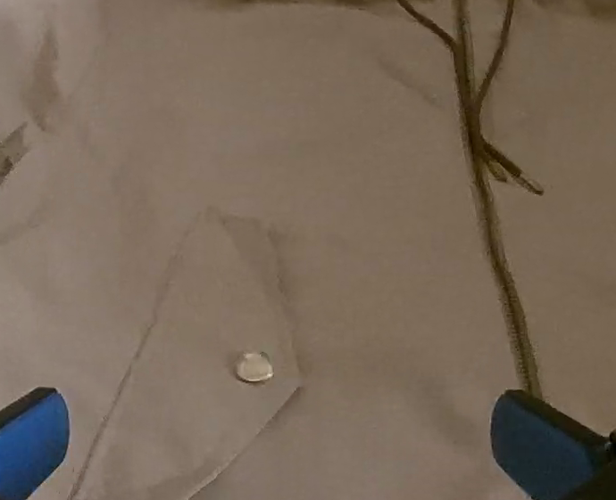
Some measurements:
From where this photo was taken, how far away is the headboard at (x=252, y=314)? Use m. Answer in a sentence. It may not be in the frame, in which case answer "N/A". N/A
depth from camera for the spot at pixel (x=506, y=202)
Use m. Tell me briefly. Somewhere near 0.361 m.
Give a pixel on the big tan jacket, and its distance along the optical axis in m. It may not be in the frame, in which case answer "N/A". (x=364, y=170), 0.365 m
